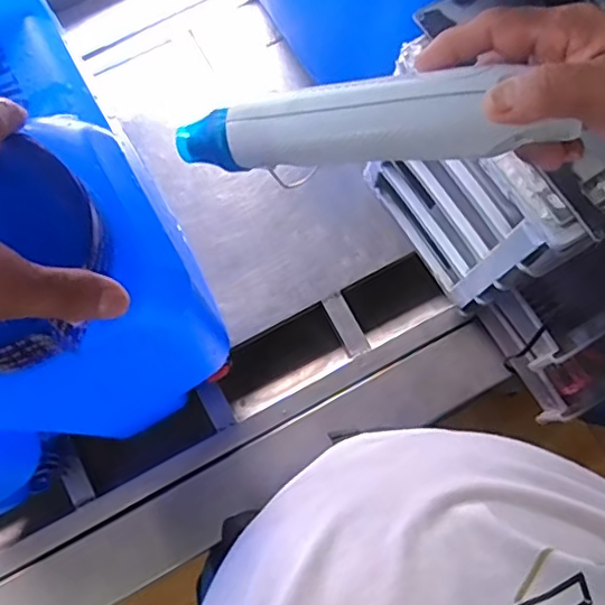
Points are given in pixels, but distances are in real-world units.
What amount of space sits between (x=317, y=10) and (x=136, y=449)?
51.0cm

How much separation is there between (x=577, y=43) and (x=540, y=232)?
226 millimetres

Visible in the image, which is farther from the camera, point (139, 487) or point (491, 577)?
point (139, 487)

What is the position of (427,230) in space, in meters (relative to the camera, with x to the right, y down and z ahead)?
(0.139, -0.081, 0.695)

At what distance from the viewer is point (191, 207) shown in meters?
0.763

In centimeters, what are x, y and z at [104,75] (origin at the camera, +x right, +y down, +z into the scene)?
(-25.9, -29.7, 81.6)

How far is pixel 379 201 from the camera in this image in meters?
0.757

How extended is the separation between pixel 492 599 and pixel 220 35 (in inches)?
30.46

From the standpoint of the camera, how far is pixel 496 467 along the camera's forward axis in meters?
0.336

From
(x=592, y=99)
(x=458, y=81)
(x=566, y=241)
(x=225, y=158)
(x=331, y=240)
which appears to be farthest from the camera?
(x=331, y=240)

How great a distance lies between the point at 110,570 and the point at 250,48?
2.202 feet

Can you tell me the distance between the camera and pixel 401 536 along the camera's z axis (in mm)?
300

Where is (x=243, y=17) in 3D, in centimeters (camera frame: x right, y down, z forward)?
(-8.0, -38.8, 84.8)

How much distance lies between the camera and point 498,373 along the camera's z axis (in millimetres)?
707

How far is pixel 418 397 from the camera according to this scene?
2.317ft

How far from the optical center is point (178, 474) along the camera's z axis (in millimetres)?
685

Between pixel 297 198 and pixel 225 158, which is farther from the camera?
pixel 297 198

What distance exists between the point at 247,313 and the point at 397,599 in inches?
19.21

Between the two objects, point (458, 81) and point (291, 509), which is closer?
point (458, 81)

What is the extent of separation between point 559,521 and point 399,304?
52.0 cm

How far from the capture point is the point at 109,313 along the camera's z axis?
0.289 m

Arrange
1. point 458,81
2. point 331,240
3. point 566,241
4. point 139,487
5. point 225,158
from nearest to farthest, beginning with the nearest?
point 458,81 → point 225,158 → point 566,241 → point 139,487 → point 331,240

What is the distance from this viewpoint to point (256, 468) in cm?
71.6
